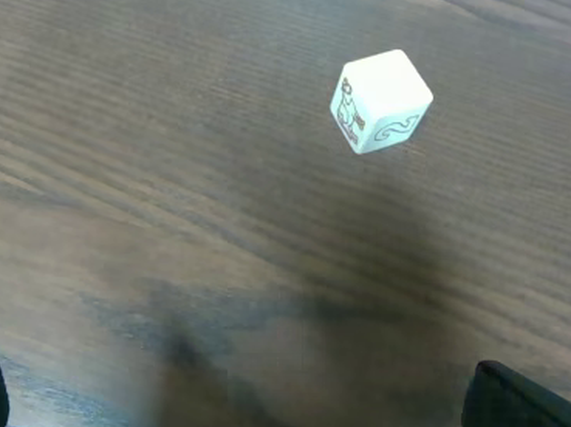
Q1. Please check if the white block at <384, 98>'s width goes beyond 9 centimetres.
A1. No.

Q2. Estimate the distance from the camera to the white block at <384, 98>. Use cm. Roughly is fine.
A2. I'd estimate 21 centimetres.

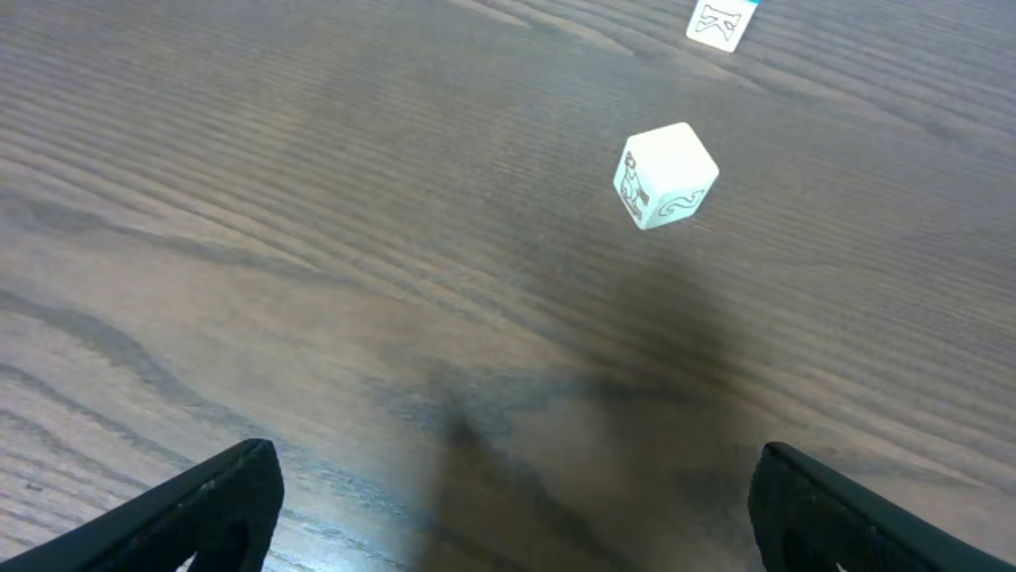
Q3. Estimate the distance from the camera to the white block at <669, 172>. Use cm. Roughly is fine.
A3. I'd estimate 21 centimetres.

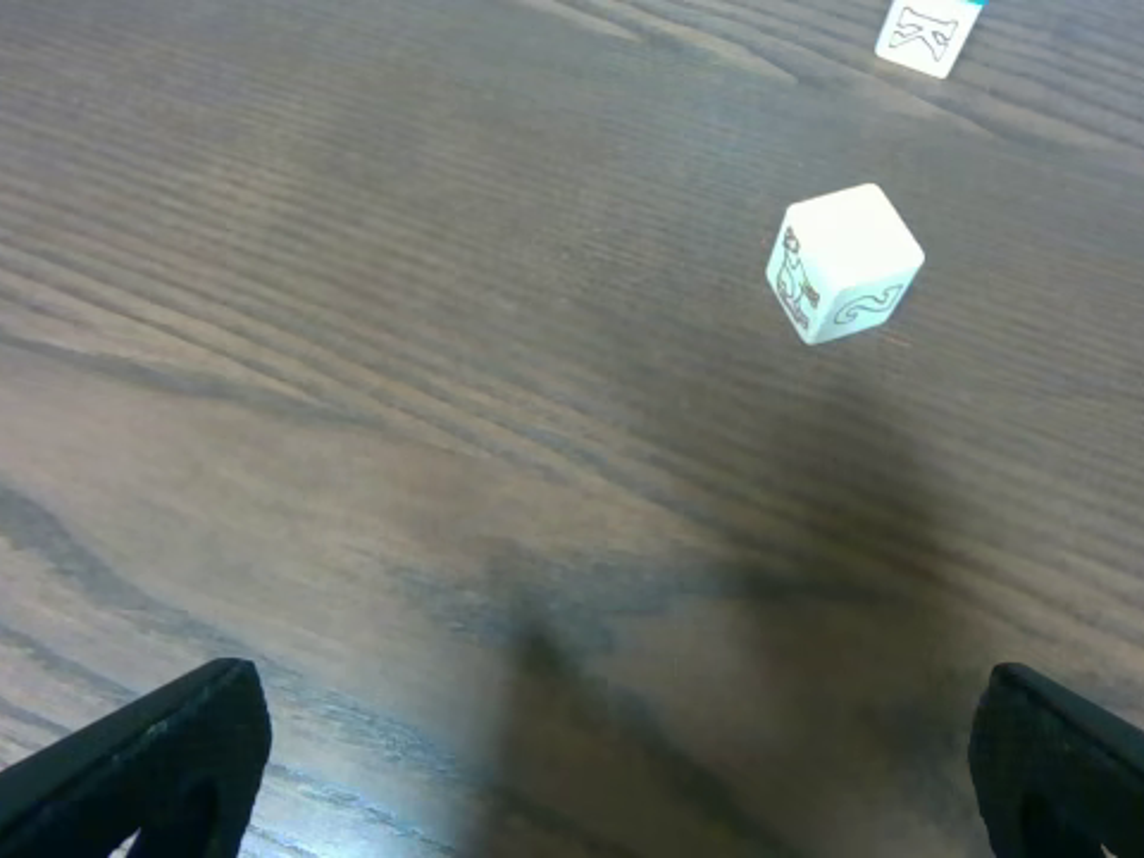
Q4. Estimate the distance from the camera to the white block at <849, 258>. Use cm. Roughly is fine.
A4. I'd estimate 21 centimetres.

